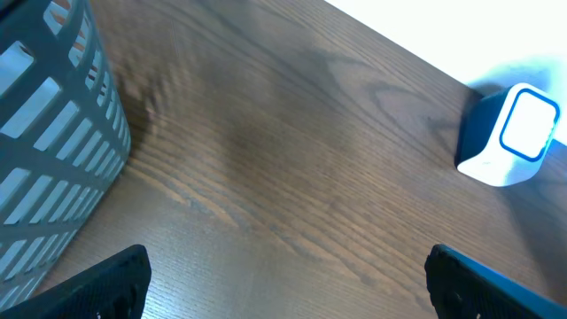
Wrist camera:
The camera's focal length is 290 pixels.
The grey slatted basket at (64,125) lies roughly 0.18 meters from the fingertips.
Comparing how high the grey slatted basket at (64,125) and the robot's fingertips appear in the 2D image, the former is higher.
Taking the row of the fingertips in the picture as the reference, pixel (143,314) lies below it.
